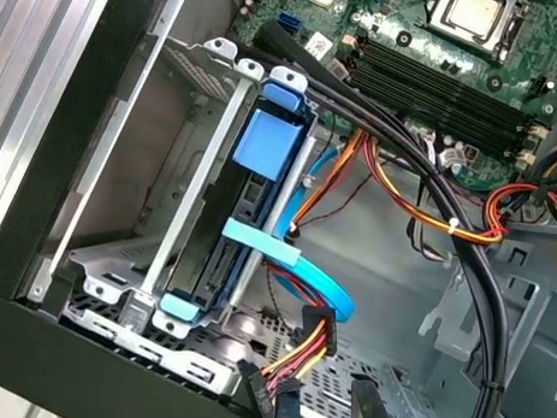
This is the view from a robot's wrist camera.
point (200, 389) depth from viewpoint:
20.6 cm
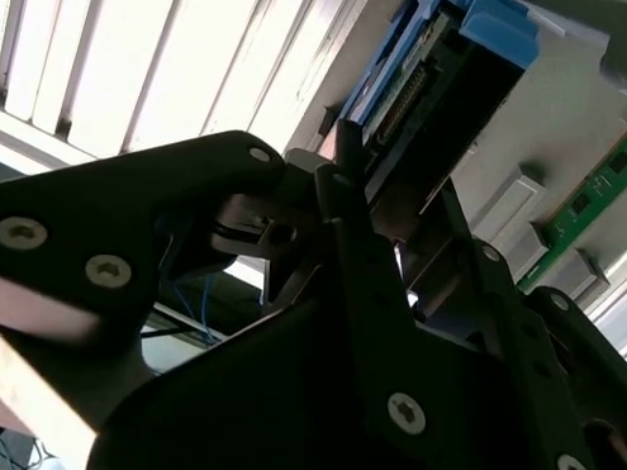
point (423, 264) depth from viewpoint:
13.2 cm
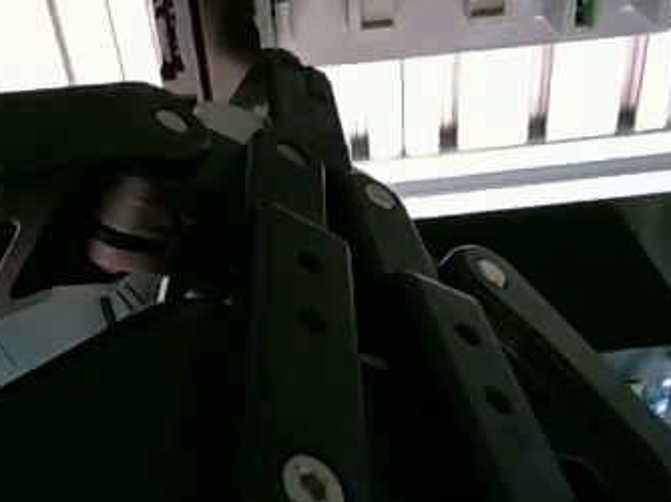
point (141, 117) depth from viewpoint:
10.5 cm
